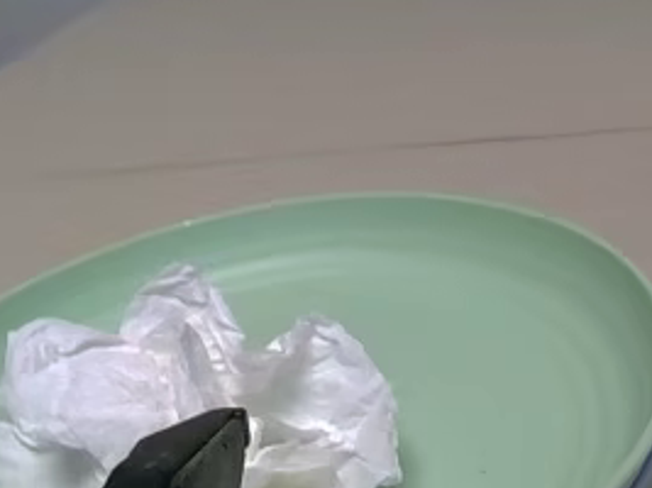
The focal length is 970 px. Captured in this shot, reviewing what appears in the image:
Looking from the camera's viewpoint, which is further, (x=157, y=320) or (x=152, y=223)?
(x=152, y=223)

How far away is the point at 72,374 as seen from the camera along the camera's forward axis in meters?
0.183

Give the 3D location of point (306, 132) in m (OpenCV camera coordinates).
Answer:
(-0.008, -0.055, 0.488)

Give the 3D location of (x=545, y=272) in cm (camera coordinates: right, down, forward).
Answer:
(5.9, 0.7, 24.9)

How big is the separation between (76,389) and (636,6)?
0.567 meters

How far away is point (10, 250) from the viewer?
1.310 feet

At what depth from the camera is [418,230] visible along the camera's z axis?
28.9 cm

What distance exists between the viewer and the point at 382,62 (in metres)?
0.601

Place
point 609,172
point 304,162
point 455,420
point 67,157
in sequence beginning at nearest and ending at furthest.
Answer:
1. point 455,420
2. point 609,172
3. point 304,162
4. point 67,157

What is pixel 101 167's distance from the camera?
48.5 centimetres

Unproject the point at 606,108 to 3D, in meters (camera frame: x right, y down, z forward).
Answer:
(0.137, -0.066, 0.459)

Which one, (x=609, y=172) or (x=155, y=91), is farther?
(x=155, y=91)

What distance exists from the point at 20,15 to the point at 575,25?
106.2 cm

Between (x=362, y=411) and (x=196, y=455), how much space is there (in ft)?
0.286

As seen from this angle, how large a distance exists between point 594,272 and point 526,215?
3.4 centimetres

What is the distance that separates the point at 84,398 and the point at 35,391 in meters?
0.011

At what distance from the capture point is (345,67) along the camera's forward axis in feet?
1.973

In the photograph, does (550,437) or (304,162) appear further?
(304,162)

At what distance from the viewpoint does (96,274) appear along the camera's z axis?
299 millimetres

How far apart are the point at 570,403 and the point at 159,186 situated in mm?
277

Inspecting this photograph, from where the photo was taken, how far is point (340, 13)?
75.4cm

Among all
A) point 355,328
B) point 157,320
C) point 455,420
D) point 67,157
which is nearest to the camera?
point 157,320

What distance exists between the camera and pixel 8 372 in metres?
0.196
